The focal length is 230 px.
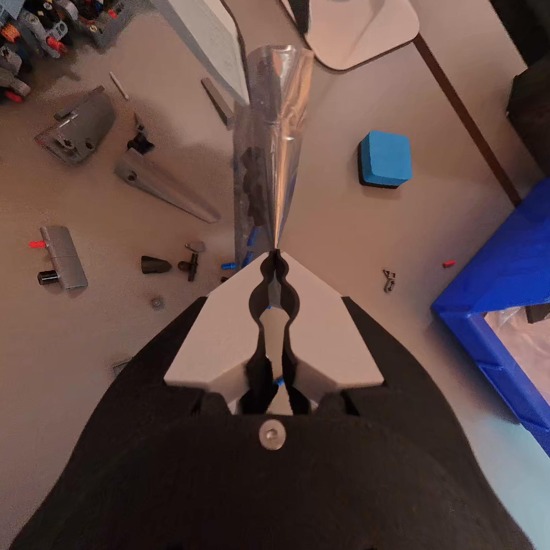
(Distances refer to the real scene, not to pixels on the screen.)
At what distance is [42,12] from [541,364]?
521mm

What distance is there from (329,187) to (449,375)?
241mm

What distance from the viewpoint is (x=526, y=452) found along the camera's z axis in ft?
0.868

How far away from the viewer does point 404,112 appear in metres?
0.276

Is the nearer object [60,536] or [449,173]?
[60,536]

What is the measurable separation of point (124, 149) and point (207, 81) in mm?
101

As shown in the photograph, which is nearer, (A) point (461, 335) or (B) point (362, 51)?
(A) point (461, 335)

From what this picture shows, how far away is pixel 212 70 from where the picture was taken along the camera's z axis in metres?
0.103

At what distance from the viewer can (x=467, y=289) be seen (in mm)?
229

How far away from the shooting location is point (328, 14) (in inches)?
10.20

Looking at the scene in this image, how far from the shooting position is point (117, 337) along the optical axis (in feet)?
0.593

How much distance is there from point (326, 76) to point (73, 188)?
0.274 m

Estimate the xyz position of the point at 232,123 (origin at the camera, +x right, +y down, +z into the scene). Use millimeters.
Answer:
(-41, -145, 221)

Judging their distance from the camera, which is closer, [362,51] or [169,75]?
[169,75]

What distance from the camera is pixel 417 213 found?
265 mm

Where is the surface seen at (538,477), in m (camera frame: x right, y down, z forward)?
(0.301, 0.232, 0.264)

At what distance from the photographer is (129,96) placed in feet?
0.663

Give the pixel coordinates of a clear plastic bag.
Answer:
(267, 154)
